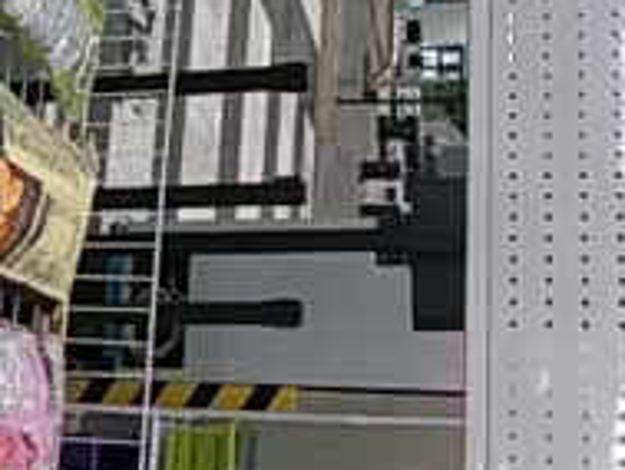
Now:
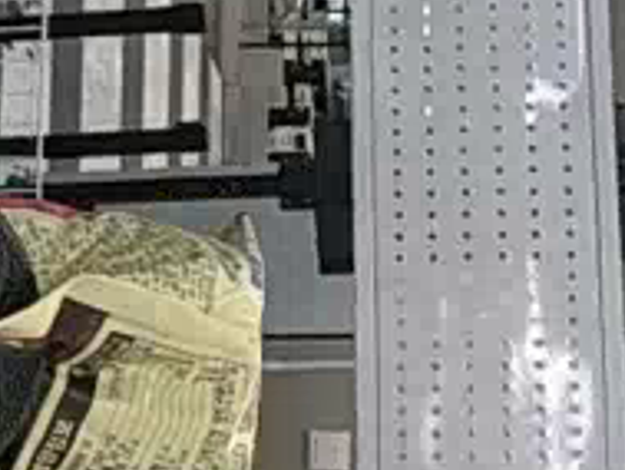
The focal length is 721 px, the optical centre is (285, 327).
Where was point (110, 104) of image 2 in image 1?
[209, 158]
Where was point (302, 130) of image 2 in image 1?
[392, 183]
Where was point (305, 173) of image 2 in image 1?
[399, 228]
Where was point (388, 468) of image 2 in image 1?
out of view
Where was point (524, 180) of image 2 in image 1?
out of view
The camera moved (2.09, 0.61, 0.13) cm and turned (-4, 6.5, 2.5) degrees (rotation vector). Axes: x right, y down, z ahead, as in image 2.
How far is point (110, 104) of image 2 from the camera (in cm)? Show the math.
Match in image 1: (209, 158)
Lens distortion: small
With the camera's turn undone = (209, 158) rotated by (4, -6.5, -2.5) degrees = (114, 105)
Parallax in x = 114 - 110 = 4 px, too small to triangulate
Estimated depth ~ 368.6 cm
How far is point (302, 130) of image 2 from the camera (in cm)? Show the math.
Match in image 1: (392, 183)
Lens distortion: small
With the camera's turn undone = (392, 183) rotated by (4, -6.5, -2.5) degrees = (303, 129)
Parallax in x = 303 - 302 = 1 px, too small to triangulate
Estimated depth ~ 959.5 cm
